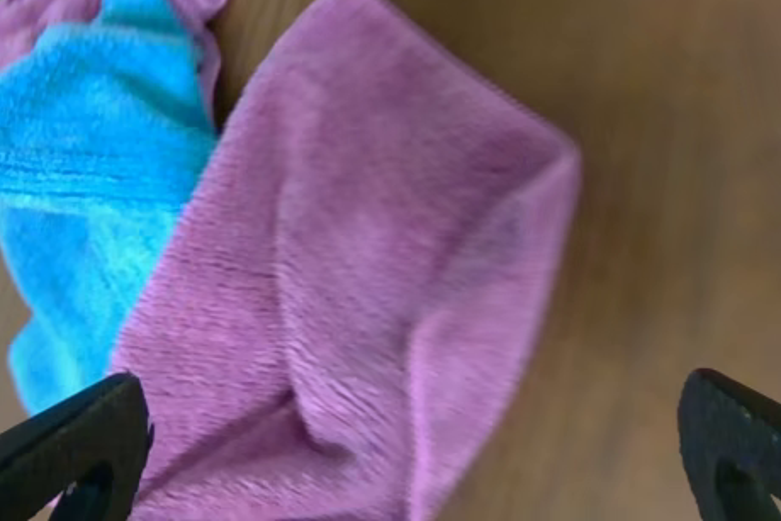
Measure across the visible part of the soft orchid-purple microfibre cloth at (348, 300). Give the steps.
Real span ≈ 13.1 cm
Endpoints: (182, 216), (515, 384)
Apparent span = √((515 - 182)² + (384 - 216)²) = 373 px
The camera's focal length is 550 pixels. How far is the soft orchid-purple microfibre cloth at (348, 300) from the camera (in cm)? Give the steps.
Distance = focal length × real span / apparent span = 550 × 13.1 / 373 = 19.3 cm
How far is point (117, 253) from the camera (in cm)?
24.3
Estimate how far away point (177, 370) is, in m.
0.207
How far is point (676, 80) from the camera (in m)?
0.173
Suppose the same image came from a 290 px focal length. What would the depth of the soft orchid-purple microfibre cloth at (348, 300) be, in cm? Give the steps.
Distance = focal length × real span / apparent span = 290 × 13.1 / 373 = 10.2 cm
